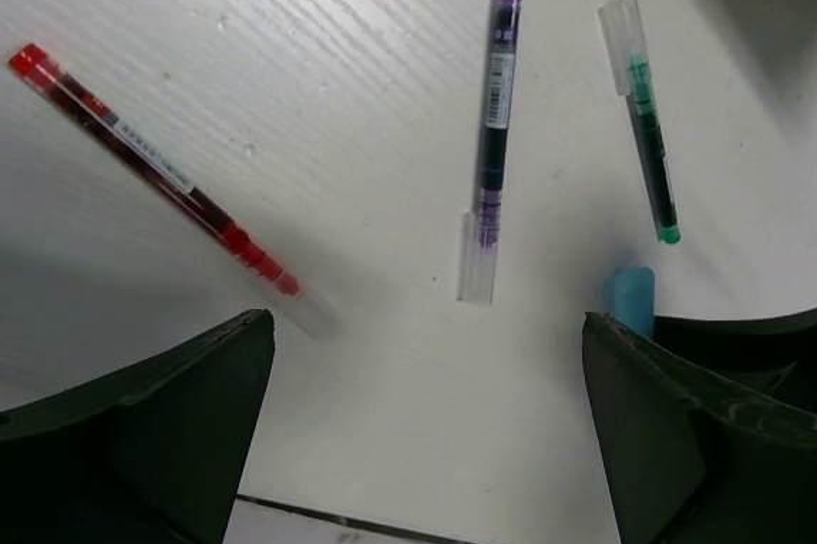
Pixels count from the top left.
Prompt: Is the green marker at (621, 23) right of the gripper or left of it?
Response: Right

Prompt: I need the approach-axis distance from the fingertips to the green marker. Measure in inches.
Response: 6.3 inches

